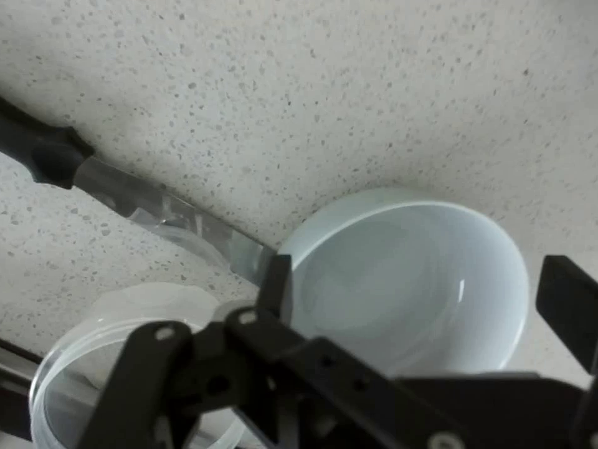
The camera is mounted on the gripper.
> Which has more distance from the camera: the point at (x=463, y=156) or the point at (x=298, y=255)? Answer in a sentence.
Looking at the point at (x=298, y=255) and the point at (x=463, y=156), the one further back is the point at (x=463, y=156).
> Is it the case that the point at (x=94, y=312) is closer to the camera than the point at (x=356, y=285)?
yes
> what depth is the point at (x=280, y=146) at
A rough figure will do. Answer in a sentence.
In this image, the depth of the point at (x=280, y=146) is roughly 288 millimeters.
